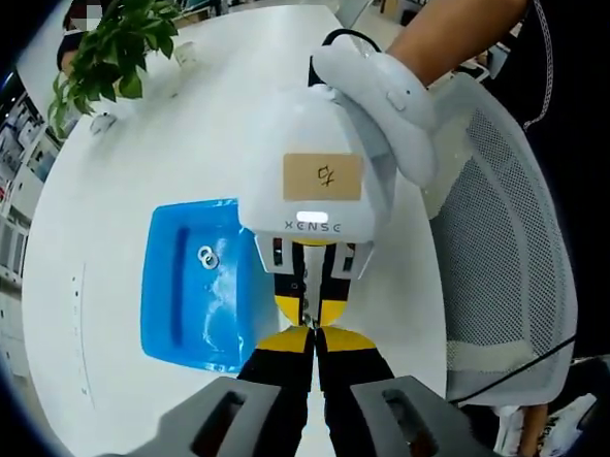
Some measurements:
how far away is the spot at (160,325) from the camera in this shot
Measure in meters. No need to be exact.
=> Roughly 0.19 meters from the viewpoint.
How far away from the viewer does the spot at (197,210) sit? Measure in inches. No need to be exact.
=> The camera is 9 inches from the spot at (197,210).
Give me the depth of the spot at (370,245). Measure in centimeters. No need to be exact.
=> Around 15 centimeters.
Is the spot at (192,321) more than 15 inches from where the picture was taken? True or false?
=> false
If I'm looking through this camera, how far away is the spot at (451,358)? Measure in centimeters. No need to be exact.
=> Close to 21 centimeters.
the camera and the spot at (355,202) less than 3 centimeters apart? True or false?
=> false
